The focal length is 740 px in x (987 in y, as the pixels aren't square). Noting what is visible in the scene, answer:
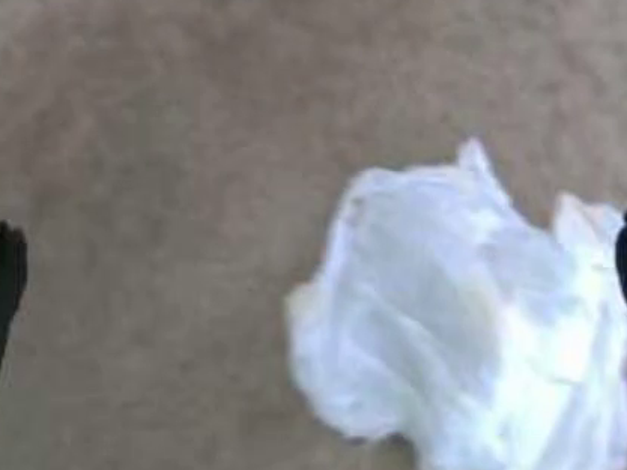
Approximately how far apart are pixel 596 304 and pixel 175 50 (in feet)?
0.464

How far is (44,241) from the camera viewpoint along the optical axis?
8.80 inches

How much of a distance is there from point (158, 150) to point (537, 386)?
125 millimetres

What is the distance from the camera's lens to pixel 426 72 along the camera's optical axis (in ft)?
0.782

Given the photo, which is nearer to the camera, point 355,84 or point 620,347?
point 620,347

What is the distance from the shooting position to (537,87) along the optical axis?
0.774 feet

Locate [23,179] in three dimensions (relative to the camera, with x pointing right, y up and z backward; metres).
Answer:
(-0.093, 0.013, -0.229)

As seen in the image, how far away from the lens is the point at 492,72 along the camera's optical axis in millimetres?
238

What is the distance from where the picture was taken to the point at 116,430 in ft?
0.682

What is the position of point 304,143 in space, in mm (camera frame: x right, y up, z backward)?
(-3, 22, -233)

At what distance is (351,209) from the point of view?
21.8cm

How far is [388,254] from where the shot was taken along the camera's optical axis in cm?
21.1

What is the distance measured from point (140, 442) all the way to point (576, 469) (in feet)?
0.389

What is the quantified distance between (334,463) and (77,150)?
0.110 meters

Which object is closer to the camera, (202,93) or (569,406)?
(569,406)

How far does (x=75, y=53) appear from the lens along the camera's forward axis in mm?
240

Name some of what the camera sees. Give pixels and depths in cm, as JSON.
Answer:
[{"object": "floor", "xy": [148, 14], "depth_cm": 24.5}, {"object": "crumpled white tissue", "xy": [468, 352], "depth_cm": 20.1}]
